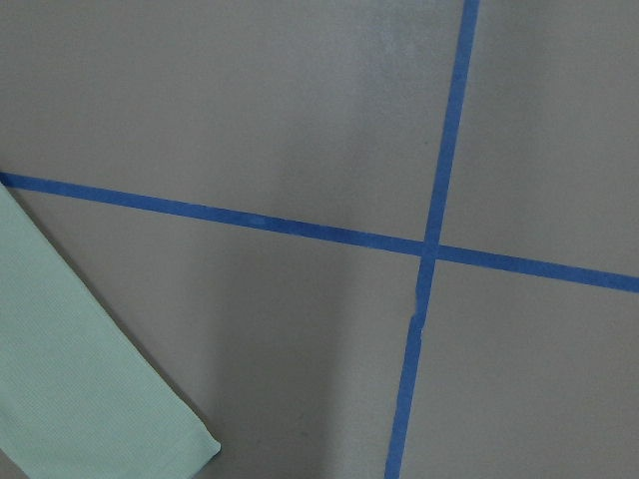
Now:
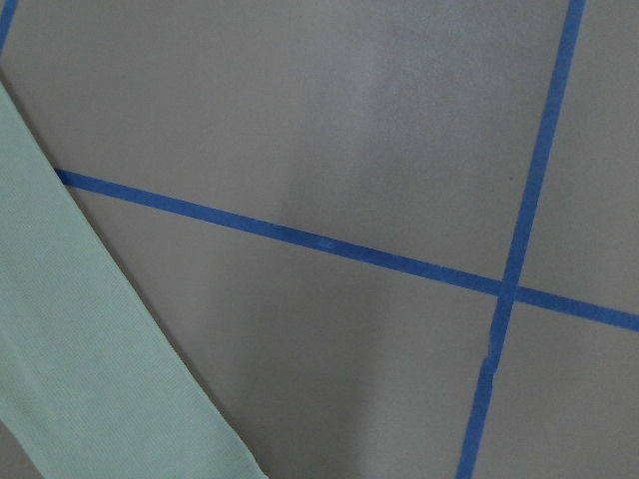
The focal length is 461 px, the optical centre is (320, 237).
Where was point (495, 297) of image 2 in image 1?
[418, 257]
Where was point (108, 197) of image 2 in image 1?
[47, 193]
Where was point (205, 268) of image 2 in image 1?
[145, 254]
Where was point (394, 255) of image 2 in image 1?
[322, 226]
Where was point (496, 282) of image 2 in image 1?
[419, 243]
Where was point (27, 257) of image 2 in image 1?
out of view
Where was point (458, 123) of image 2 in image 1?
[373, 93]
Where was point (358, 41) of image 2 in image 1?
[272, 21]
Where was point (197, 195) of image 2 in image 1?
[131, 184]
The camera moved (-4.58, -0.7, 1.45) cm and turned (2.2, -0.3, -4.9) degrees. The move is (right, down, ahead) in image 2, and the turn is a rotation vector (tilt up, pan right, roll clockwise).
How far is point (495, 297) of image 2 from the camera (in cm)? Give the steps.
Same point in image 1: (418, 257)
Lens distortion: small
Corrected for the turn = (418, 257) rotated by (-2.2, 0.3, 4.9) degrees = (418, 283)
Parallax in x = 418 - 495 = -77 px
Pixels from centre = 418 - 320 = 98 px
Depth = (focal length * move right - pixels from centre * move ahead) / parallax = (461 * (-4.58) - 98 * 1.45) / (-77) = (-2111.38 - 142.1) / (-77) = -2253.48 / (-77) = 29.3 cm
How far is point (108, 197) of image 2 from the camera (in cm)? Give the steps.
Same point in image 1: (47, 193)
Lens distortion: small
Corrected for the turn = (47, 193) rotated by (-2.2, 0.3, 4.9) degrees = (55, 188)
Parallax in x = 55 - 108 = -53 px
Pixels from centre = 55 - 320 = -265 px
Depth = (focal length * move right - pixels from centre * move ahead) / parallax = (461 * (-4.58) - (-265) * 1.45) / (-53) = (-2111.38 - (-384.25)) / (-53) = -1727.13 / (-53) = 32.6 cm
